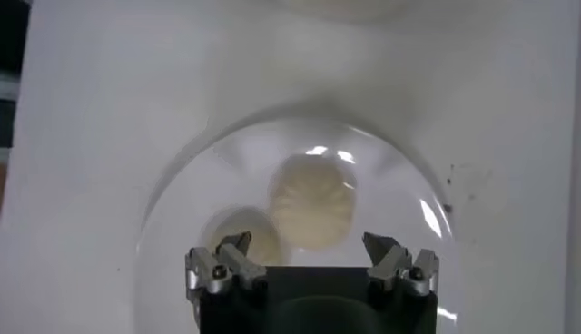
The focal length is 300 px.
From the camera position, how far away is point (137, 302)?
281 millimetres

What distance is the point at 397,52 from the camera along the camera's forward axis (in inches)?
12.69

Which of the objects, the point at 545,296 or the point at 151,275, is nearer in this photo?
the point at 151,275

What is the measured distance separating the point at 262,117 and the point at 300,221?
11.3cm

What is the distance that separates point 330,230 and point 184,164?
162mm

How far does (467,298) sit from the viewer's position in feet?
1.055

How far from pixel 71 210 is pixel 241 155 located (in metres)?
0.175

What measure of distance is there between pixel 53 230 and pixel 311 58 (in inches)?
12.12

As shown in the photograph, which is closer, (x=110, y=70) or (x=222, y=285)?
(x=222, y=285)

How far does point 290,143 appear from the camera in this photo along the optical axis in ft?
0.953

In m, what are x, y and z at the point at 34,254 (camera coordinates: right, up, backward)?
(-0.248, -0.082, -0.282)

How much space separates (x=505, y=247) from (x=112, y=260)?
16.30 inches

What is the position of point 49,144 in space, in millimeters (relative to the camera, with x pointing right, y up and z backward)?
(-239, 23, -287)

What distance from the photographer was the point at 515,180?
33.0 cm

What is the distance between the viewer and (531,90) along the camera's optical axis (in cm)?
33.6

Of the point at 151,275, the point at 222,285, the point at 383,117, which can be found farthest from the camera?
the point at 383,117

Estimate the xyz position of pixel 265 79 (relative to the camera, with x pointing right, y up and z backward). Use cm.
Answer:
(-2.9, 9.2, -30.8)

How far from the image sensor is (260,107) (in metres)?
0.306

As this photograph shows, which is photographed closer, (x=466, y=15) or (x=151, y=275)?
(x=151, y=275)

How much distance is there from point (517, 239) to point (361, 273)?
274 mm

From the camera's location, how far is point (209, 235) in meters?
0.290

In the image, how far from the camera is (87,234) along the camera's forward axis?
11.30 inches

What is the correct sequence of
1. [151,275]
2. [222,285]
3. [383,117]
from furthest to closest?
[383,117], [151,275], [222,285]
